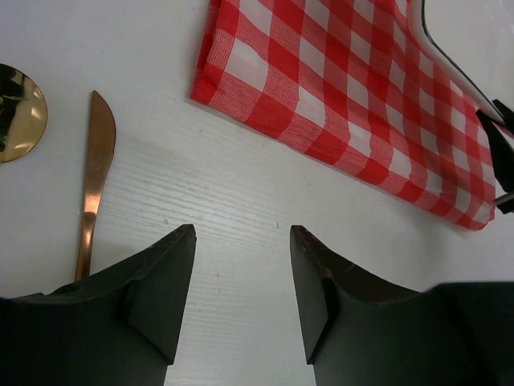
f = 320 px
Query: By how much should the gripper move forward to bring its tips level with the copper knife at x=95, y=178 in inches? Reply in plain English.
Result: Roughly 1.6 inches.
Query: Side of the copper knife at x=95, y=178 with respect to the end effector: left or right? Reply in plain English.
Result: Going by the photo, left.
